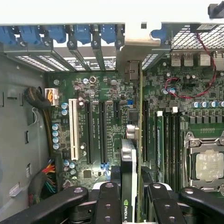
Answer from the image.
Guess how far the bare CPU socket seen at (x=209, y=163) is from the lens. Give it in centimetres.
About 26.4 cm
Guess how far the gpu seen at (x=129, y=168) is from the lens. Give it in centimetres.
About 12.7 cm
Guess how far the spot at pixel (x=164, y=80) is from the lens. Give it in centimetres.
About 26.6 cm
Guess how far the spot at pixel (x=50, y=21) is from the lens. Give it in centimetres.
About 11.7 cm
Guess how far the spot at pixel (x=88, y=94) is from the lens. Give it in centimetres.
About 26.8 cm
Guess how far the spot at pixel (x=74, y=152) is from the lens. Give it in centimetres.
About 25.9 cm
